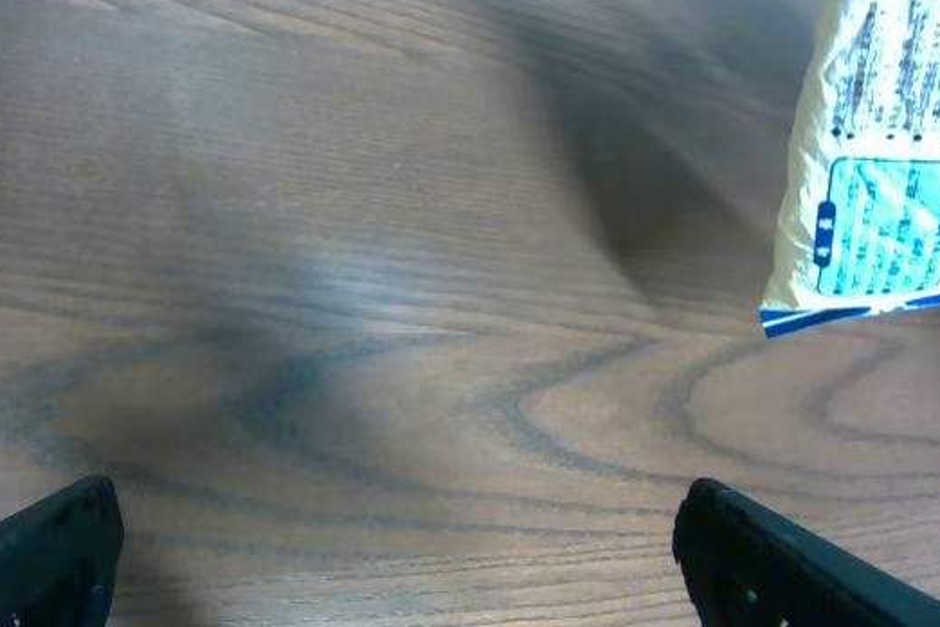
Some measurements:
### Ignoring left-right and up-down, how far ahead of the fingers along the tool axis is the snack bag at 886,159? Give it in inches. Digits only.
5.5

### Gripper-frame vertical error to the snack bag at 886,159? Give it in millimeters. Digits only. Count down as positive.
-27

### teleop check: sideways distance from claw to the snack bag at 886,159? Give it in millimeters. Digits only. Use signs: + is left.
-178

